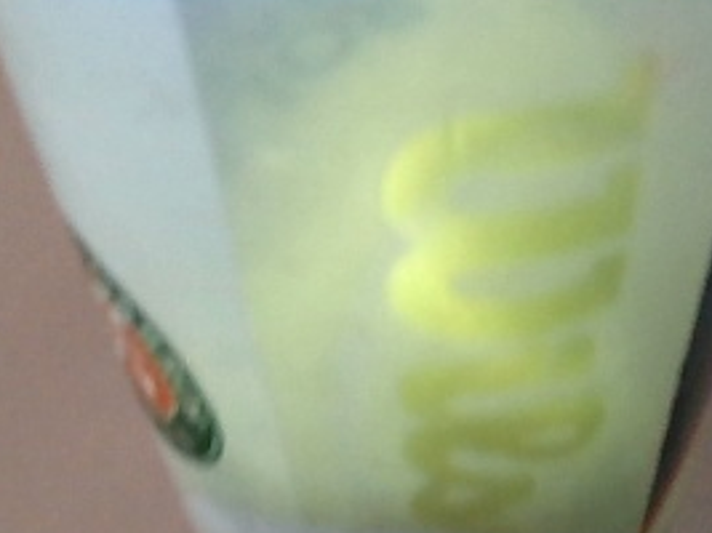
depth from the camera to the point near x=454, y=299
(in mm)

79 millimetres.

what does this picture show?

it's a blurry close-up of a pale container with yellow-green lettering on it, against a brownish-pink background.

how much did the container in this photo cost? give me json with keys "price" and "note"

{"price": null, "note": "can't tell the price from the photo"}

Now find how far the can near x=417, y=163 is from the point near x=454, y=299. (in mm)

14 millimetres.

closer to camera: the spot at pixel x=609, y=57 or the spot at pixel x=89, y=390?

The spot at pixel x=609, y=57.

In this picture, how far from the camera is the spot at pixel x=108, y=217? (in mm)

83 millimetres.

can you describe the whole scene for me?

a pale, whitish-green container fills most of the view, with big yellow-green lettering running sideways along it. there's a dark green mark with an orange middle near its left edge, and a plain brownish-pink background behind it. the whole shot is pretty blurry.

